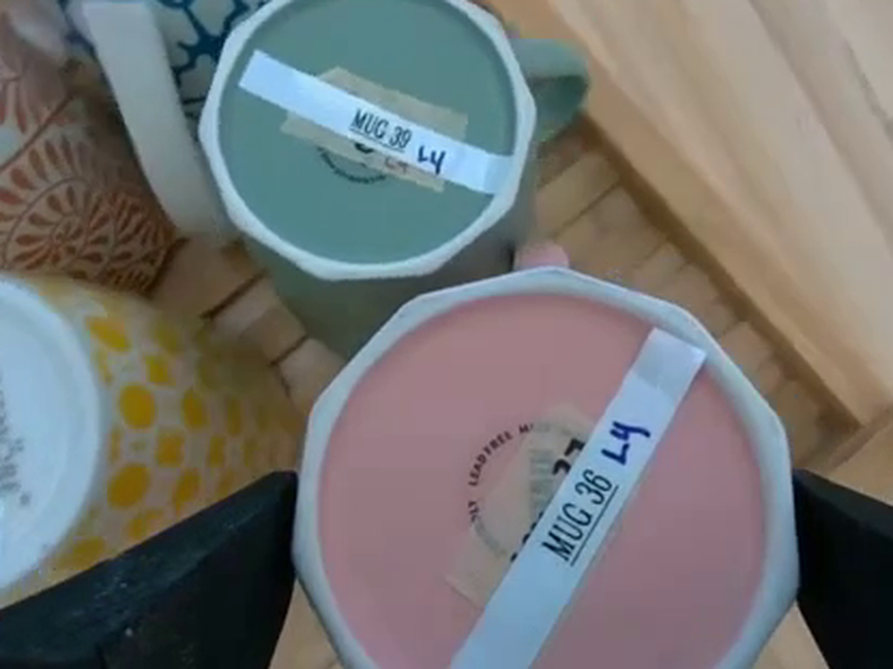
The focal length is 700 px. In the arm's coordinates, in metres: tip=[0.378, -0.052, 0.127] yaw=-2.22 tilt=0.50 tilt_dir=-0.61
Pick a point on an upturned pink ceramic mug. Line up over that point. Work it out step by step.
Upturned pink ceramic mug: pixel (548, 513)
Where the gripper would land: (548, 497)
Gap right in the picture ≈ -0.001 m
Gap up in the picture ≈ -0.002 m
Picture right, in the arm's axes = (cos(yaw), sin(yaw)) = (cos(-2.22), sin(-2.22)) = (-0.605, -0.797)
Picture up, in the arm's axes = (-sin(yaw), cos(yaw)) = (0.797, -0.605)
Move = gap right * picture right + gap up * picture up = -0.001 * (-0.605, -0.797) + (-0.002) * (0.797, -0.605) = (-0.001, 0.002) m
New position = tip + move = (0.378, -0.052) + (-0.001, 0.002) = (0.377, -0.050) m
Distance to move = sqrt((-0.001)^2 + 0.002^2) = 0.002 m
Lined up to begin with (within 0.02 m)? 0.002 < 0.02, so yes
